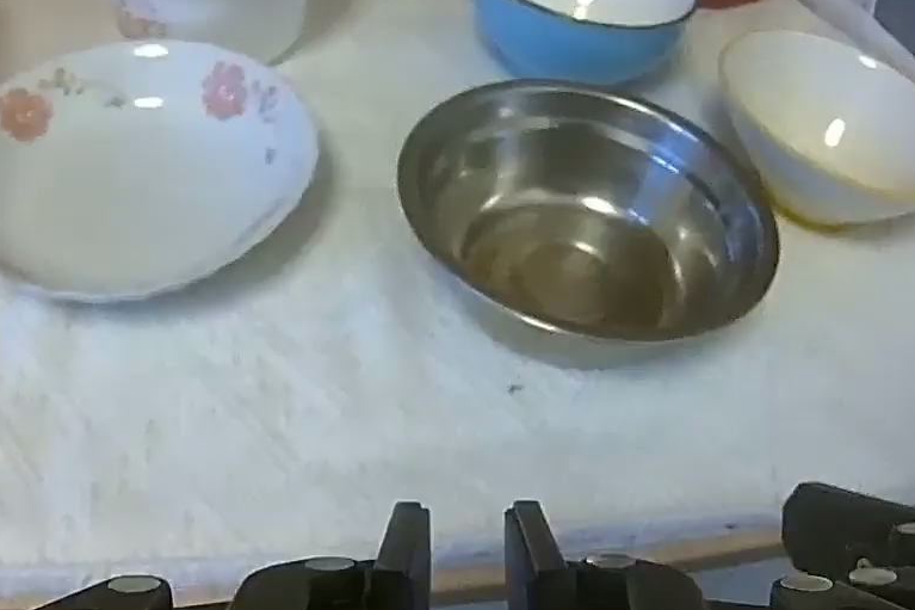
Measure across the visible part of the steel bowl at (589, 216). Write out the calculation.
True span ≈ 16.7 cm
Edges: (398, 192), (777, 259)
Span in the image = √((777 - 398)² + (259 - 192)²) = 385 px
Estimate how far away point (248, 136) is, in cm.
44.1
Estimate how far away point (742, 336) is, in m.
0.415
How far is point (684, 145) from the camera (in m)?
0.433
